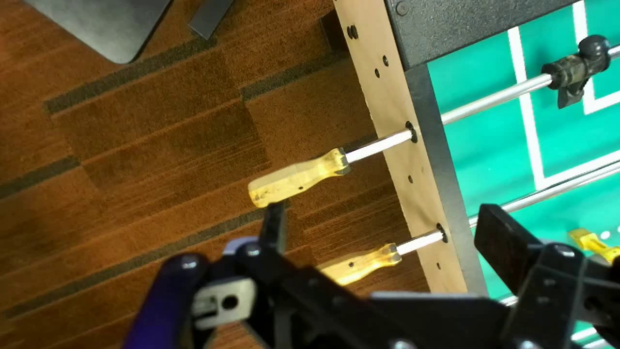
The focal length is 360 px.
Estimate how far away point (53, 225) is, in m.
1.233
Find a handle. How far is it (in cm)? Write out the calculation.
Location: (272, 188)
Opposite edges: (250, 197), (346, 158)
Span in the image = sqrt((346 - 250)**2 + (197 - 158)**2) = 104 px
Real span ~ 11.7 cm
Distance = focal length * real span / span in the image = 360 * 11.7 / 104 = 40.5 cm
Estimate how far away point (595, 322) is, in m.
0.115
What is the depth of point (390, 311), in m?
0.088
